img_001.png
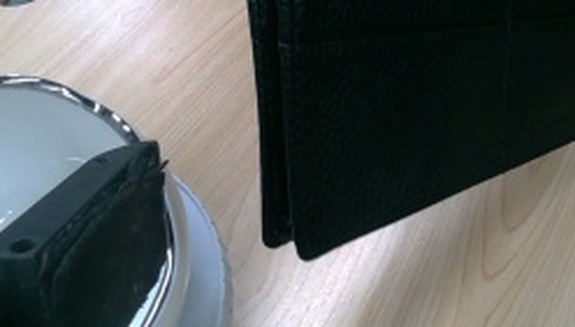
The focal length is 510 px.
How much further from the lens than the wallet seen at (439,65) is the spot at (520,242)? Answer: I'd say 98 mm.
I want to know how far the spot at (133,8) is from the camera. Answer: About 360 mm.
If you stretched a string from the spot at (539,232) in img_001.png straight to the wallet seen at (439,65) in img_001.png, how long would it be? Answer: It comes to 143 mm.
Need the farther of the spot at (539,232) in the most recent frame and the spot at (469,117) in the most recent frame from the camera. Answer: The spot at (539,232) in the most recent frame is the farther one.
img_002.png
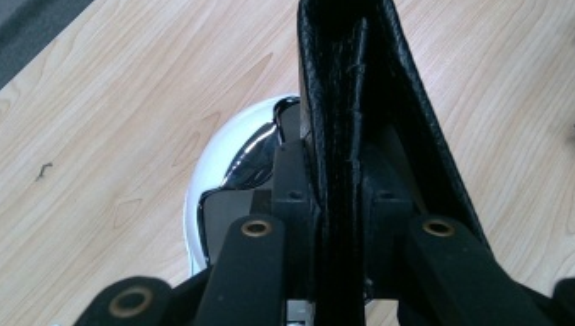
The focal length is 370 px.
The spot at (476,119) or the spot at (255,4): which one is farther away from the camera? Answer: That would be the spot at (255,4).
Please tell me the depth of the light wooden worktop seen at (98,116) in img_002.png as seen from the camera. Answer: 332 mm or so.
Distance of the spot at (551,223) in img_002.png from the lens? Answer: The depth is 273 mm.
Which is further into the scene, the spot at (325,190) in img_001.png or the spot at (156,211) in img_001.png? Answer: The spot at (325,190) in img_001.png is further away.
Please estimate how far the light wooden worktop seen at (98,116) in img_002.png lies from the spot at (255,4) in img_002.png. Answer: Approximately 178 mm.
